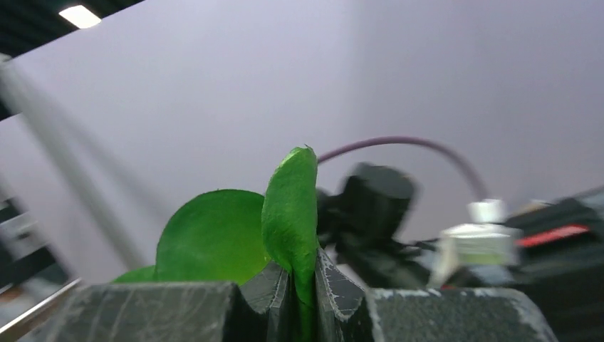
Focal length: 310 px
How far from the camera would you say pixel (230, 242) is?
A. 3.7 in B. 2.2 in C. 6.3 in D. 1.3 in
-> C
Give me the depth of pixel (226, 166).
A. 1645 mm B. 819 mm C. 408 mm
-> B
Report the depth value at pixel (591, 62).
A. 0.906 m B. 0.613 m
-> B
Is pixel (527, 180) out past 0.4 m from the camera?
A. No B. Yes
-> B
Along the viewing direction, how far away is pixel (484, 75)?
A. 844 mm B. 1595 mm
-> A
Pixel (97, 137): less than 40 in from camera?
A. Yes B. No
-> A
